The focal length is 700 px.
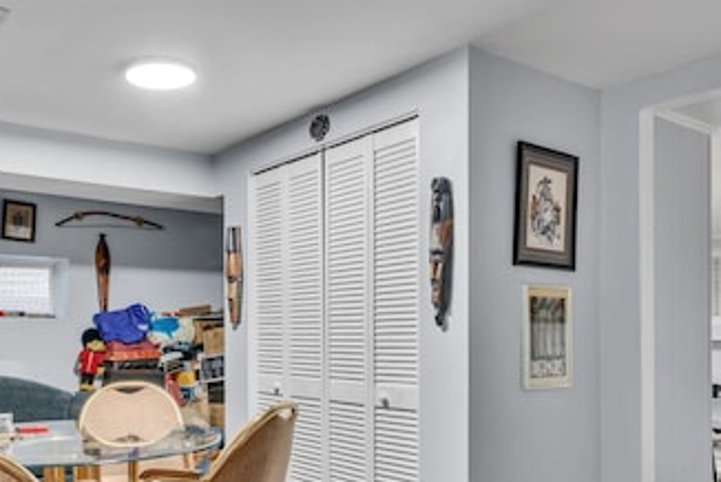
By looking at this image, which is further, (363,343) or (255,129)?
(255,129)

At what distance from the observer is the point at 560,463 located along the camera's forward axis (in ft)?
10.5

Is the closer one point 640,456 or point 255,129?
point 640,456

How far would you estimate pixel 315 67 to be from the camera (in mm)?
3134

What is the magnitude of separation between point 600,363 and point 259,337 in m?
1.74

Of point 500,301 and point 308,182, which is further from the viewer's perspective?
point 308,182

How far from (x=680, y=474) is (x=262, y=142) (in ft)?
8.94

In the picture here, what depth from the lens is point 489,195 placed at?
9.95 ft

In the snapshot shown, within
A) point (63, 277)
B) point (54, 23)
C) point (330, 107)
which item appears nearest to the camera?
point (54, 23)

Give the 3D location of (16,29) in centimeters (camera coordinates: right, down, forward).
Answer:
(-128, -79, 254)

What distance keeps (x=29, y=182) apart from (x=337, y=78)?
1.84 m

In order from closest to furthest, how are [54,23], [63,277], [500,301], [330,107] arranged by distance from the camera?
[54,23] → [500,301] → [330,107] → [63,277]

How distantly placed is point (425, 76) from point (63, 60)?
152cm

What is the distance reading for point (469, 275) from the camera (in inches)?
115

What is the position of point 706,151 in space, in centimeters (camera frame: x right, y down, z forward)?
(168, -42, 397)

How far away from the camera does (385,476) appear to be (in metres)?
3.15

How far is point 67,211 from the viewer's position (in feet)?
16.2

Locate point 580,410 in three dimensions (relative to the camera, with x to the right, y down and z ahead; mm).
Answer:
(978, 783, 3349)

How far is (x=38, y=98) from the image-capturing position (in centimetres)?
322

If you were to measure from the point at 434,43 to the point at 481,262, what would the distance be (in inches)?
34.6

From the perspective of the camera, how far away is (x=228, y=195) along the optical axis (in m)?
4.28

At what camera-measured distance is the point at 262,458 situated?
2.46 meters

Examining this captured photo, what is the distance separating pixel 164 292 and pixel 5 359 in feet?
4.48
